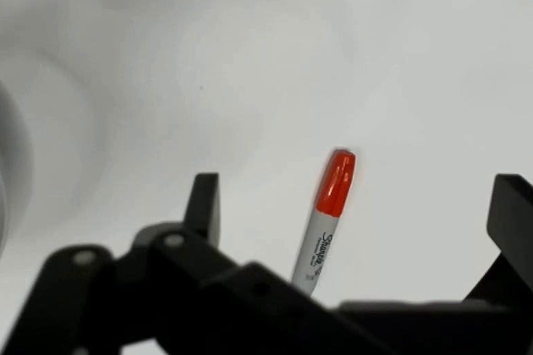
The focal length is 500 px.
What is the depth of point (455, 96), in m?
0.403
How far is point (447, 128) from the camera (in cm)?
41.2
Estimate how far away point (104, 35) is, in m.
0.321
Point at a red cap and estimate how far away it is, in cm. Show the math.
Pixel: (339, 171)
Edges: (327, 213), (346, 151)
Span in pixels = sqrt((346 - 327)^2 + (213 - 151)^2) = 65 px
Physical span ≈ 5.1 cm
Depth = focal length * physical span / span in pixels = 500 * 5.1 / 65 = 39.2 cm
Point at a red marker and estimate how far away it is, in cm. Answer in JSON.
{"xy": [326, 212], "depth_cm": 39.1}
